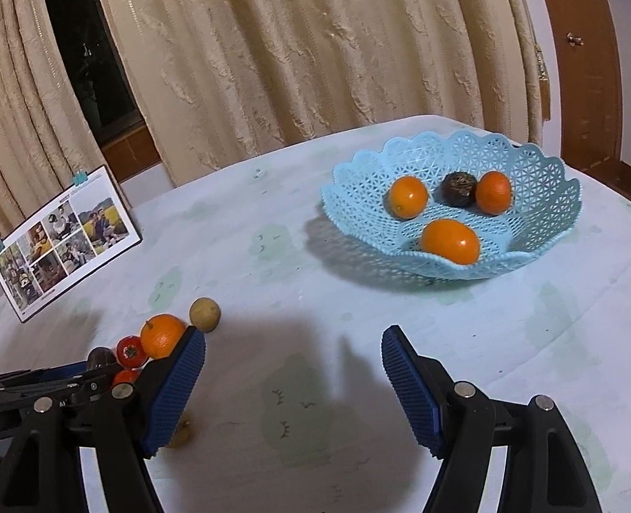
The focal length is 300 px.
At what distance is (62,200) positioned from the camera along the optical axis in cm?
34.2

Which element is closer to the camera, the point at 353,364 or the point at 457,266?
the point at 457,266

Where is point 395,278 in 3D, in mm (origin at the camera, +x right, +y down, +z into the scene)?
(59, 17, 217)

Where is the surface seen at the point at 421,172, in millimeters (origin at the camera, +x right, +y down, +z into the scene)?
(114, -88, 294)

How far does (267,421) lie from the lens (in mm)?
150

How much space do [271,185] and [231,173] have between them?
104mm

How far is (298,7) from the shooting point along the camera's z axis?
1.781ft

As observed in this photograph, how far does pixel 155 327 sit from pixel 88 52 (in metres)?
1.767

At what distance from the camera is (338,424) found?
0.140 metres

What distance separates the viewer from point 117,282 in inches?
12.99

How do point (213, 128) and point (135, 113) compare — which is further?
point (135, 113)

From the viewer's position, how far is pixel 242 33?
22.34 inches

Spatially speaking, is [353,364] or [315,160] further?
[315,160]

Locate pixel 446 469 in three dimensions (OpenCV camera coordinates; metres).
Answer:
(0.029, 0.044, 0.046)

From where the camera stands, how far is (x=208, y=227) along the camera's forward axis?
375mm

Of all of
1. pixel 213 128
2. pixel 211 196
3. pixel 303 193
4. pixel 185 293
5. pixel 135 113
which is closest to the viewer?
pixel 185 293

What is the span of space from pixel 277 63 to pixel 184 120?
0.892 feet

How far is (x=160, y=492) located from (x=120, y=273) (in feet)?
1.033

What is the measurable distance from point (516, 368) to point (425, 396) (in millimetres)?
104

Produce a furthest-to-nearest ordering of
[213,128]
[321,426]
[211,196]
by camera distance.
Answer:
[213,128]
[211,196]
[321,426]

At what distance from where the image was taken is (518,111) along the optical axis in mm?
701

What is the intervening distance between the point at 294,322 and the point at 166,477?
5.49 inches

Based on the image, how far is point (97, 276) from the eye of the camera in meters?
0.362
